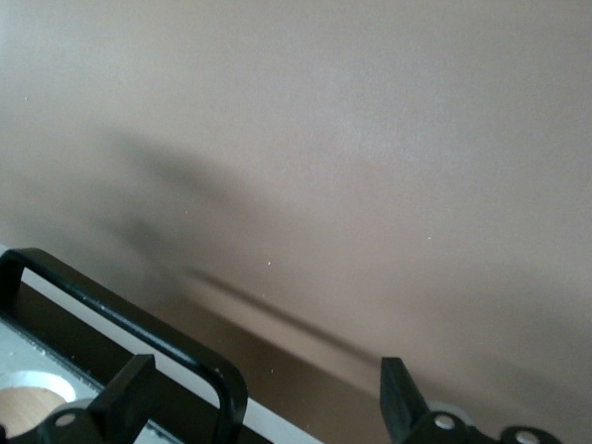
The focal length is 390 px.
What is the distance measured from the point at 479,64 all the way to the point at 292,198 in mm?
159

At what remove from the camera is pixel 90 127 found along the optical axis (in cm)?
39.5

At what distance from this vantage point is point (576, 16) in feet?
0.743

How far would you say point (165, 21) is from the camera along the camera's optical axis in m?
0.350

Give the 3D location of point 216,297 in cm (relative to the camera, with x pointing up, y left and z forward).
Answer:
(-6.7, 7.0, 33.9)

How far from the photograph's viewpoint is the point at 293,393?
31.3 centimetres

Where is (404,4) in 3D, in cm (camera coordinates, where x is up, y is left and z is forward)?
(15.1, -7.5, 26.5)

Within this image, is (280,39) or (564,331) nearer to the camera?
(564,331)

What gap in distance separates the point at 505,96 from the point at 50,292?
0.312 m

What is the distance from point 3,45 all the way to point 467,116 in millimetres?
512

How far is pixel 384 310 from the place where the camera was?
0.917ft

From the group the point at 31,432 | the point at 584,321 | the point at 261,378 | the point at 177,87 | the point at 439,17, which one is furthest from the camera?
the point at 177,87

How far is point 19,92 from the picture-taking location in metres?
0.439

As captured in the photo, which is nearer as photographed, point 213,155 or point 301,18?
point 301,18

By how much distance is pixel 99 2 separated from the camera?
38.3 centimetres

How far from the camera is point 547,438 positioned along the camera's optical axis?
0.307 feet

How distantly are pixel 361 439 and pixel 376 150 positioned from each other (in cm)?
22.0

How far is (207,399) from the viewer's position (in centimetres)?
18.8

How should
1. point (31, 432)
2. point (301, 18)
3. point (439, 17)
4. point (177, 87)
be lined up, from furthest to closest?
point (177, 87)
point (301, 18)
point (439, 17)
point (31, 432)

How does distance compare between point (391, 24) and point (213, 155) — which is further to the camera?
point (213, 155)

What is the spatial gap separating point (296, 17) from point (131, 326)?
9.94 inches

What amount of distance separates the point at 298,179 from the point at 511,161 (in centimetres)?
14.8

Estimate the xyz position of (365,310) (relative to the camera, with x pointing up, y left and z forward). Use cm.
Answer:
(-6.6, -5.2, 28.5)
